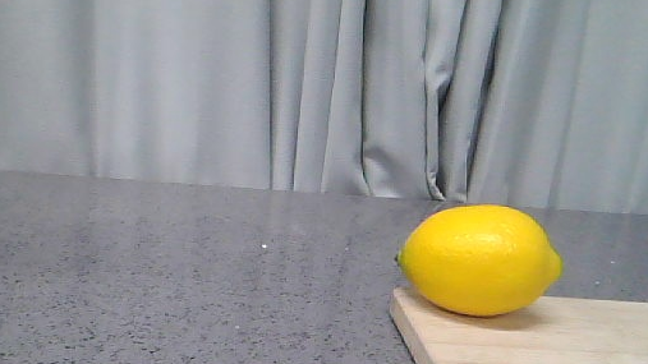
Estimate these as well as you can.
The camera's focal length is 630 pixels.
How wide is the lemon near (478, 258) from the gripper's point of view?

It's about 72 mm across.

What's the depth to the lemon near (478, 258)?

That's 350 mm.

